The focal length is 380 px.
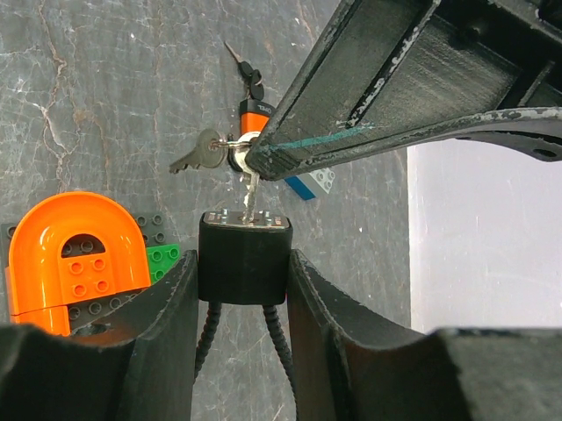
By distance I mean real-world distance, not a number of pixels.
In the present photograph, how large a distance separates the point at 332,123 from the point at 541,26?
2.39 inches

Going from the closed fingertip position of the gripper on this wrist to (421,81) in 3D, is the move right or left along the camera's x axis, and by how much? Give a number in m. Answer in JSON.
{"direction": "right", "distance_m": 0.059}

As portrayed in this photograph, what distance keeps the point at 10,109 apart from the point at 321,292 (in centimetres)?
29.1

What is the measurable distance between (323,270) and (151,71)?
0.314 meters

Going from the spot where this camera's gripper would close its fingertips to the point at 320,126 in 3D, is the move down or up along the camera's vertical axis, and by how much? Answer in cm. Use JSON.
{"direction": "up", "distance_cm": 4.5}

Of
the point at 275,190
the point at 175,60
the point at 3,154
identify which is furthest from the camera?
the point at 275,190

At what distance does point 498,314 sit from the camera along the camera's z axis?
59.1 centimetres

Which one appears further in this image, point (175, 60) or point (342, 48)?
point (175, 60)

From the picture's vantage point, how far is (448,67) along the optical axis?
0.124m

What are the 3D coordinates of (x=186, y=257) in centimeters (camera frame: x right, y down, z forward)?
(-3.2, 1.6, 12.8)

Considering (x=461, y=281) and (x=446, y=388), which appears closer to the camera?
(x=446, y=388)

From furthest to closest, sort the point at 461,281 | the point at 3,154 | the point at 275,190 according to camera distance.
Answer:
the point at 461,281, the point at 275,190, the point at 3,154

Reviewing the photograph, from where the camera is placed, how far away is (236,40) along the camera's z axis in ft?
1.511

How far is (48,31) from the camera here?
0.980ft

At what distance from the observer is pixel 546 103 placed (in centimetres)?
12.3

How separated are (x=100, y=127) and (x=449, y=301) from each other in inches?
22.98

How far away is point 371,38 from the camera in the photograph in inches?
4.82

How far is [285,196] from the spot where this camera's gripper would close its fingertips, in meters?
0.328

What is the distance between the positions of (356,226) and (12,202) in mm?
442

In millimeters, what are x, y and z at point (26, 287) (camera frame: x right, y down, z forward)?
(-167, 51, 234)

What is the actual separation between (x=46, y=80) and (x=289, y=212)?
0.292 metres

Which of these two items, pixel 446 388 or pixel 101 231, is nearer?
pixel 446 388

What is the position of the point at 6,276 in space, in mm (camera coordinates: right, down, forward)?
(-177, 43, 229)

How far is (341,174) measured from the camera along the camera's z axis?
0.571 m

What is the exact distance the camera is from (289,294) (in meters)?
0.122

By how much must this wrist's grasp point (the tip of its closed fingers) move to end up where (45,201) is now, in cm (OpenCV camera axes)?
(-14.9, -2.4, 10.1)

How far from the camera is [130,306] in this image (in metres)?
0.086
